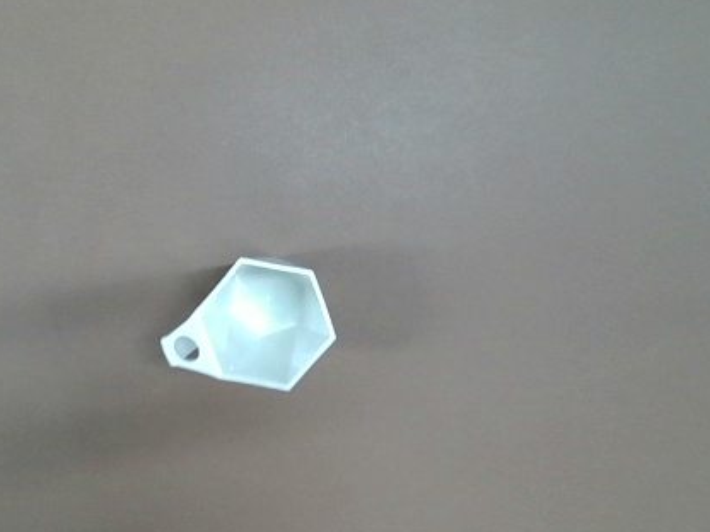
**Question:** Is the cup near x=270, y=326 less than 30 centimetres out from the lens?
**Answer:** No

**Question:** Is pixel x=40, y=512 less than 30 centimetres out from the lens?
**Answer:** No

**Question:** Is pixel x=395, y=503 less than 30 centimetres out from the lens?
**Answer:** No

